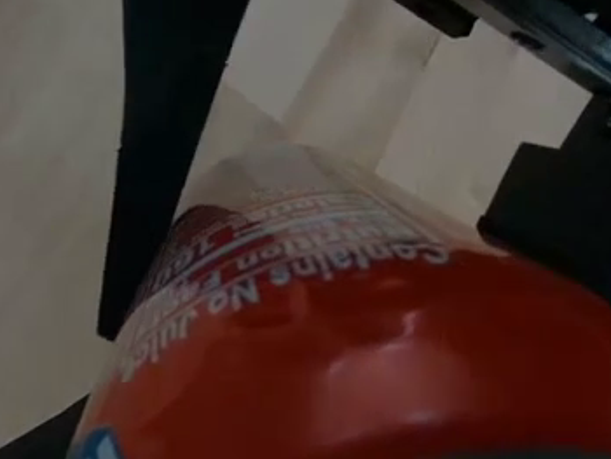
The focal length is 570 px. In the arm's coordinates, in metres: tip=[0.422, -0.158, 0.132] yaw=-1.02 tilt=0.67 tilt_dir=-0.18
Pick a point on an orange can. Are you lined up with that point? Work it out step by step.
Orange can: at (369, 377)
Spot straight below the gripper: (148, 398)
Error right in the picture ≈ -0.031 m, ignoring height (the point only appears right of the landing spot because of the viewpoint)
Error up in the picture ≈ 0.005 m
Picture right, in the arm's axes = (cos(yaw), sin(yaw)) = (cos(-1.02), sin(-1.02)) = (0.523, -0.852)
Picture up, in the arm's axes = (-sin(yaw), cos(yaw)) = (0.852, 0.523)
Move = error right × picture right + error up × picture up = -0.031 × (0.523, -0.852) + 0.005 × (0.852, 0.523) = (-0.012, 0.029) m
New position = tip + move = (0.422, -0.158) + (-0.012, 0.029) = (0.410, -0.129) m
Length of the move = √((-0.012)² + 0.029²) = 0.031 m
Lined up (within 0.02 m)? 0.031 ≥ 0.02, so no
